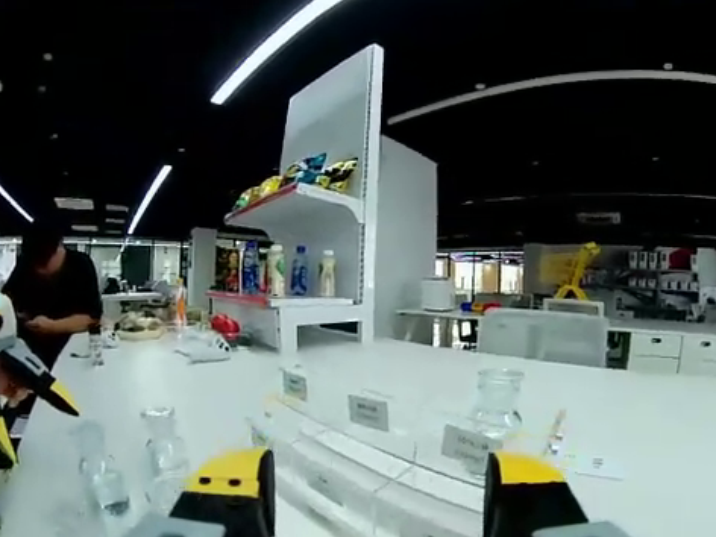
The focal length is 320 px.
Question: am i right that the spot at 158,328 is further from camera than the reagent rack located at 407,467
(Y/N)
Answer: Y

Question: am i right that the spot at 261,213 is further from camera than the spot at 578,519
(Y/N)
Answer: Y

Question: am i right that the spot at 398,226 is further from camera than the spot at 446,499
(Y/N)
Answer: Y

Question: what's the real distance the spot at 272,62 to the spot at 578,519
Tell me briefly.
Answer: My estimate is 303.5 centimetres.

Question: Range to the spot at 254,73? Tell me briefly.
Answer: Close to 205.3 centimetres.

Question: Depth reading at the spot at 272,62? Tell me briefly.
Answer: The spot at 272,62 sits about 229.8 centimetres away.

